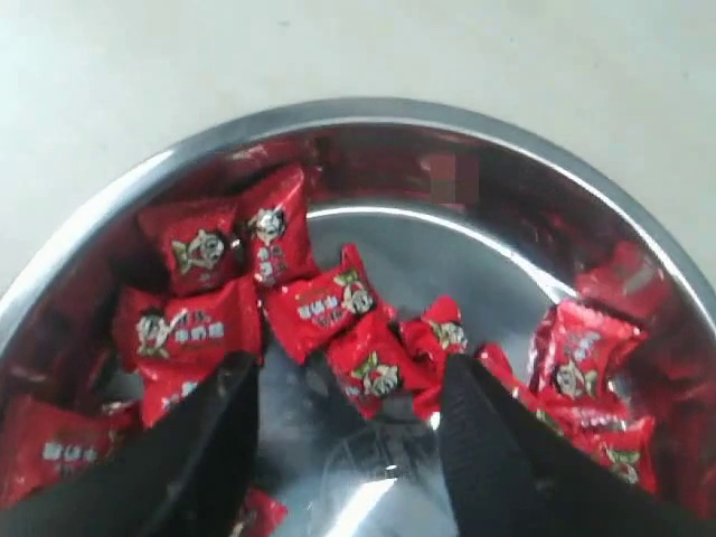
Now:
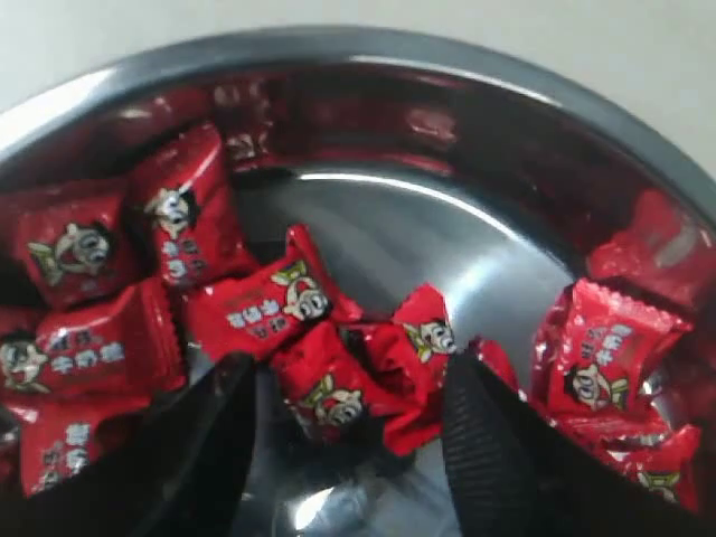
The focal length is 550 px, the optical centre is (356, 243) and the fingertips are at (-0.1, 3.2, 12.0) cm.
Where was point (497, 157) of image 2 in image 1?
[500, 198]
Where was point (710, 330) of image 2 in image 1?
[662, 342]
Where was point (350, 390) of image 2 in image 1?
[390, 365]
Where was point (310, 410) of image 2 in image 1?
[359, 380]
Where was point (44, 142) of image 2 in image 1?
[186, 172]
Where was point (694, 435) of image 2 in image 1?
[650, 423]
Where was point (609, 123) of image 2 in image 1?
[579, 174]
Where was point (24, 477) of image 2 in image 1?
[146, 421]
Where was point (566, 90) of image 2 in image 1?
[547, 148]
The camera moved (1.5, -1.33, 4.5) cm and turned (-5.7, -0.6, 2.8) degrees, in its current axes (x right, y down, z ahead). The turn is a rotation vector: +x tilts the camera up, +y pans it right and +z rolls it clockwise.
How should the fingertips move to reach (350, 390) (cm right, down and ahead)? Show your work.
Match in image 1: (390, 365)
Lens distortion: small
Without the rotation = (390, 365) rotated by (5.7, 0.6, -2.8) degrees = (400, 307)
Parallax in y = 307 - 390 = -83 px
Pixels from centre = 307 - 243 = 64 px
Depth = (focal length × move down - pixels from centre × move ahead) / parallax = (550 × (-1.33) - 64 × 4.5) / (-83) = (-731.5 - 288) / (-83) = -1019.5 / (-83) = 12.3 cm
Right of the camera = (x - centre x) × depth / focal length = (350 - 356) × 12.3 / 550 = -0.1 cm
Down from the camera = (y - centre y) × depth / focal length = (390 - 243) × 12.3 / 550 = 3.3 cm
Offset = (right, down, depth) - fingertips = (-0.1, 3.3, 12.3) - (-0.1, 3.2, 12.0) = (0.0, 0.1, 0.3) cm
Would closing now pinch that exact spot? yes
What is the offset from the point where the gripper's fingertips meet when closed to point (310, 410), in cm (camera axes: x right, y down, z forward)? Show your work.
Match in image 1: (359, 380)
Lens distortion: small
Without the rotation = (359, 380) rotated by (5.7, 0.6, -2.8) degrees = (370, 323)
Parallax in y = 323 - 410 = -87 px
Pixels from centre = 323 - 243 = 80 px
Depth = (focal length × move down - pixels from centre × move ahead) / parallax = (550 × (-1.33) - 80 × 4.5) / (-87) = (-731.5 - 360) / (-87) = -1091.5 / (-87) = 12.5 cm
Right of the camera = (x - centre x) × depth / focal length = (310 - 356) × 12.5 / 550 = -1.0 cm
Down from the camera = (y - centre y) × depth / focal length = (410 - 243) × 12.5 / 550 = 3.8 cm
Offset = (right, down, depth) - fingertips = (-1.0, 3.8, 12.5) - (-0.1, 3.2, 12.0) = (-0.9, 0.6, 0.5) cm
Would closing now pinch that exact spot? yes
